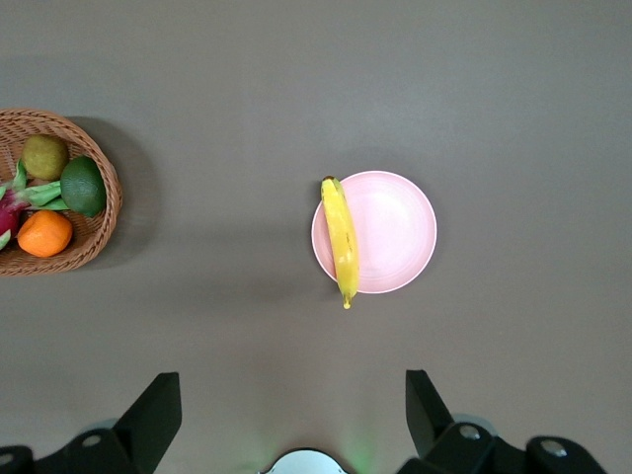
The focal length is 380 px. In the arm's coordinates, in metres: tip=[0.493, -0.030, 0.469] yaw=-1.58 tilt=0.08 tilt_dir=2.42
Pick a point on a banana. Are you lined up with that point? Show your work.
Banana: pixel (341, 227)
Going straight down, the gripper lands at: (323, 226)
Gap right in the image ≈ 0.027 m
Gap up in the image ≈ 0.003 m
Image right, in the arm's axes = (cos(yaw), sin(yaw)) = (cos(-1.58), sin(-1.58)) = (-0.009, -1.000)
Image up, in the arm's axes = (-sin(yaw), cos(yaw)) = (1.000, -0.009)
Move = gap right · image right + gap up · image up = 0.027 · (-0.009, -1.000) + 0.003 · (1.000, -0.009) = (0.003, -0.027) m
Goal = tip + move = (0.493, -0.030) + (0.003, -0.027) = (0.496, -0.057) m
Length of the move = √(0.003² + (-0.027)²) = 0.027 m
Lined up (within 0.02 m)? 0.027 ≥ 0.02, so no
